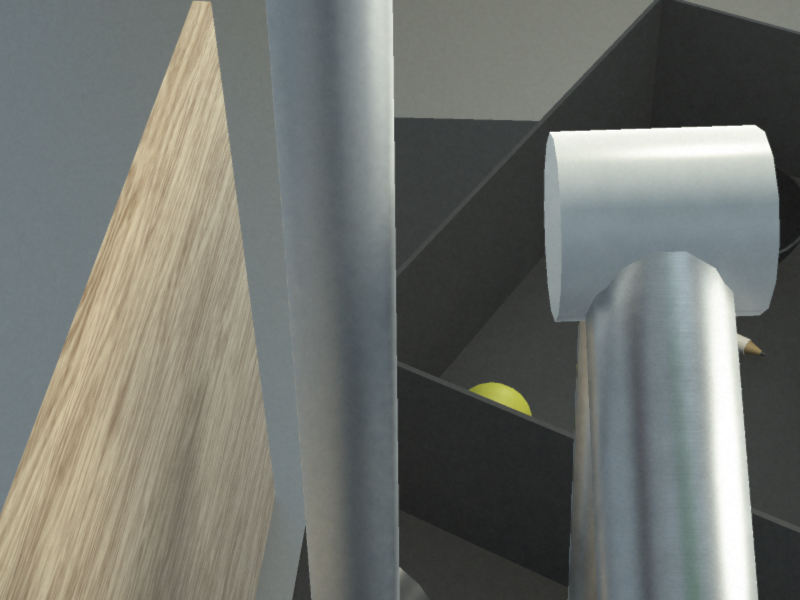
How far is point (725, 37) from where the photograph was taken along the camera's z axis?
1.539 m

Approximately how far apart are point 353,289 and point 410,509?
1.730 ft

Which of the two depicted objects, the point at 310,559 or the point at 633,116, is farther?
the point at 633,116

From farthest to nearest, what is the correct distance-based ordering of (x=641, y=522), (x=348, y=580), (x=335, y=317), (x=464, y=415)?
(x=464, y=415) > (x=348, y=580) > (x=335, y=317) > (x=641, y=522)

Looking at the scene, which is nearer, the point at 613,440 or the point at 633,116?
the point at 613,440

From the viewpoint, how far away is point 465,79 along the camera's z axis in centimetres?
296.4

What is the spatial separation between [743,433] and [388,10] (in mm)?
265

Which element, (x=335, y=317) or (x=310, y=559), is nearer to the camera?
(x=335, y=317)

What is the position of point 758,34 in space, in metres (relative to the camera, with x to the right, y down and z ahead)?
(0.358, -0.265, 1.516)

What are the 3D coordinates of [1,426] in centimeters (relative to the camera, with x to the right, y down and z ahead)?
(-60.3, 19.1, 229.6)

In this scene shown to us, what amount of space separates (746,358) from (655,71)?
372 millimetres

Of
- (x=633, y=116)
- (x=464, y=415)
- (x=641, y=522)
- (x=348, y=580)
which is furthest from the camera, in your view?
(x=633, y=116)

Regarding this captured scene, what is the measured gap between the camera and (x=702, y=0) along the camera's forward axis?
3156 millimetres

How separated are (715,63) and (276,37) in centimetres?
97.0

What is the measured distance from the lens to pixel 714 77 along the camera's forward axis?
157.5cm

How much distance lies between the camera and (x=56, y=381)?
1.205 metres

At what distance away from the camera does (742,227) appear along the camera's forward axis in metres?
0.746

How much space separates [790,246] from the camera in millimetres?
1412

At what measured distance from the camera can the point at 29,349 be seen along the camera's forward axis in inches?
95.37

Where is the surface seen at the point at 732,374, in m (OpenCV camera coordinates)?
(0.162, 0.036, 0.740)

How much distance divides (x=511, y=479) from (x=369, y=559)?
266mm

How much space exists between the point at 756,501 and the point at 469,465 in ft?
0.848

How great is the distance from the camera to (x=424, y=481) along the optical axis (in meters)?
1.229
